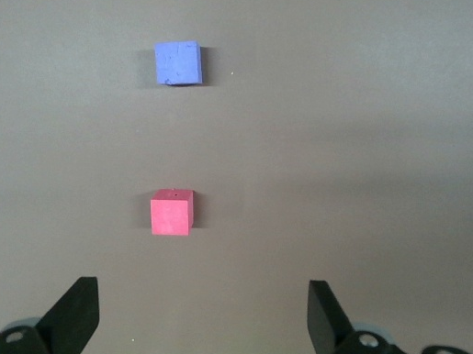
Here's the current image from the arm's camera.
<question>For my lab report, what is the width of the red-pink cube at pixel <171, 205>? Tell me briefly.</question>
<answer>About 66 mm across.</answer>
<question>Could a parallel gripper set to 40 mm close around the purple cube at pixel <177, 57>? Return a boolean.</question>
<answer>False</answer>
